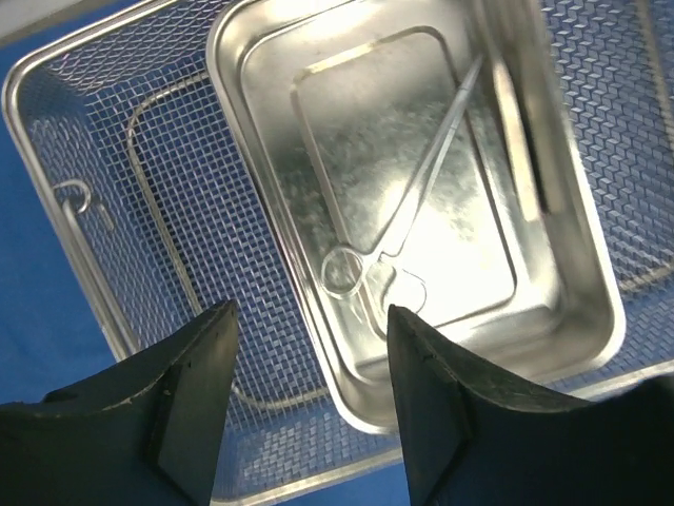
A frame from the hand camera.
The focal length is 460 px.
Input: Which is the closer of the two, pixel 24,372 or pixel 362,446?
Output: pixel 362,446
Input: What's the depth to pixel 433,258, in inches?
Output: about 11.3 inches
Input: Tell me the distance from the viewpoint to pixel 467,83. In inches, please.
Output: about 10.6 inches
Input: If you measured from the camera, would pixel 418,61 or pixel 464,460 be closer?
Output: pixel 464,460
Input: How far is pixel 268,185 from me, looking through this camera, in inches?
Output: about 10.8 inches
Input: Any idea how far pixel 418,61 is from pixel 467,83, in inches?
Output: about 1.2 inches
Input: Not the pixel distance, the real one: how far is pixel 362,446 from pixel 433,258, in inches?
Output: about 4.7 inches
